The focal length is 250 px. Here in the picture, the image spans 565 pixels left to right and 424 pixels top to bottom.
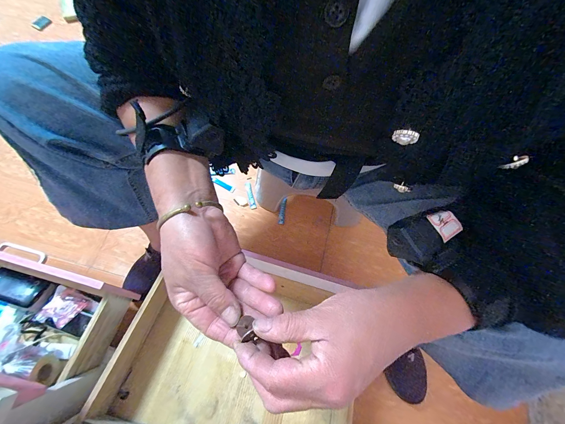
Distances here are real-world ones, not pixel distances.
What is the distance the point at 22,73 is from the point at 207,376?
555 millimetres

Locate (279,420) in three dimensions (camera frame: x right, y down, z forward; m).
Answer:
(-0.006, 0.399, 0.487)

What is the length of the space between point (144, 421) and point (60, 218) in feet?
1.85

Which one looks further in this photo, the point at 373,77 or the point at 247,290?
the point at 373,77

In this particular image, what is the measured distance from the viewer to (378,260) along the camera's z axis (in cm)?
66.0

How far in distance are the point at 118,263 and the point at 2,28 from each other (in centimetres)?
105.2

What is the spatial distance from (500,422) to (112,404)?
0.80 meters

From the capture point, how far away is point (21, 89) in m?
0.30

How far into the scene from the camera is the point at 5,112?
0.996 ft

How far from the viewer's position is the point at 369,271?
0.65 meters

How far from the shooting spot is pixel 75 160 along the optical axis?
363mm

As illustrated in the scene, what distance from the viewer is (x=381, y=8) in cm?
12.4

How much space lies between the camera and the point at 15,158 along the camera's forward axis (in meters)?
0.72

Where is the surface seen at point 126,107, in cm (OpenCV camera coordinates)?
(-16.2, -10.9, 26.5)

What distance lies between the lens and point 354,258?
672mm

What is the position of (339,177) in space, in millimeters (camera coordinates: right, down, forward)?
(79, -49, 356)

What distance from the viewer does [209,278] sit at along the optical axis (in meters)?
0.20

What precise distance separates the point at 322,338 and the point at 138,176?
41.3 cm

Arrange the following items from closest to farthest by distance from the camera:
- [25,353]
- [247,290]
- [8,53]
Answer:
1. [247,290]
2. [8,53]
3. [25,353]

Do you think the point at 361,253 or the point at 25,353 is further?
the point at 361,253

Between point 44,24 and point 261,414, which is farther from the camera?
point 44,24

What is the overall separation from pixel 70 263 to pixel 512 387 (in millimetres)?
907

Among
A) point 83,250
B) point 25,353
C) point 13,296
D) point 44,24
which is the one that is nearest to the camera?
point 25,353
